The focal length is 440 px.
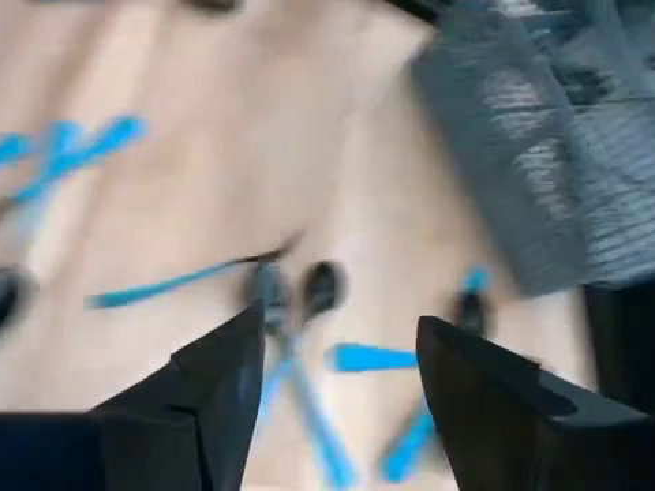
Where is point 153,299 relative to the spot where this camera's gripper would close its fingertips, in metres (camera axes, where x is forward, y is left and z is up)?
(0.192, 0.127, -0.018)

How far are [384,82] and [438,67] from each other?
60 millimetres

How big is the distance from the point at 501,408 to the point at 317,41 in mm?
486

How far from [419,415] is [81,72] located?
0.39 metres

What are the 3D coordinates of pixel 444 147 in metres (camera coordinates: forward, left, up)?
(0.505, -0.130, 0.110)

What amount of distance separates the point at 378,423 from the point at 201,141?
0.887 feet

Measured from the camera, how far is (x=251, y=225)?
0.36 metres

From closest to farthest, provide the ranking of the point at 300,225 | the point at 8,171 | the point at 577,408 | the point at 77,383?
the point at 577,408 → the point at 77,383 → the point at 8,171 → the point at 300,225

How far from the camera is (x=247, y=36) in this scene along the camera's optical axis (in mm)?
442

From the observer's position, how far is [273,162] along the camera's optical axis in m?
0.39

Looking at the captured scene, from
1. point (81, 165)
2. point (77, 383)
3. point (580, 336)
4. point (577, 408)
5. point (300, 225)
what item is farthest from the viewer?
point (580, 336)

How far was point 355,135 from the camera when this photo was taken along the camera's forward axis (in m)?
0.45

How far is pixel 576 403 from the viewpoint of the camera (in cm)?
6.2

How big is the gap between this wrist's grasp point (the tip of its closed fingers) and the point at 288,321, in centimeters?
23.1

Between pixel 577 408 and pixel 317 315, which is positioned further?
pixel 317 315

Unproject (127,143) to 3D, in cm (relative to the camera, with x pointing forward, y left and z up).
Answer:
(33.9, 15.7, 8.0)

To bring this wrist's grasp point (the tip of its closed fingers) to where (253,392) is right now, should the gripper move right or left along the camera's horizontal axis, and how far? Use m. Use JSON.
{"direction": "left", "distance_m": 0.020}

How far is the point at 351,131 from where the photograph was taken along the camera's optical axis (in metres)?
0.45

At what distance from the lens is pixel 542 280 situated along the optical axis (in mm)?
439

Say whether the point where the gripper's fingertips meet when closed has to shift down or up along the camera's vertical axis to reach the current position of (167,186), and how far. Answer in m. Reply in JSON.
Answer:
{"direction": "up", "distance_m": 0.066}

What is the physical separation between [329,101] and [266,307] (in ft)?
0.79

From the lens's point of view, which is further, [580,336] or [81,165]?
[580,336]

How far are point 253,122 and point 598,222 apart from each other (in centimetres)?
31.2

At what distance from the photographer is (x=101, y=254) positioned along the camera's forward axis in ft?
0.98

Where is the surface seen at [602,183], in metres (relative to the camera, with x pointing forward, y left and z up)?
(0.375, -0.226, 0.051)

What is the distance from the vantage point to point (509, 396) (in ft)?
0.22

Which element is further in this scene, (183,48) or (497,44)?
(497,44)
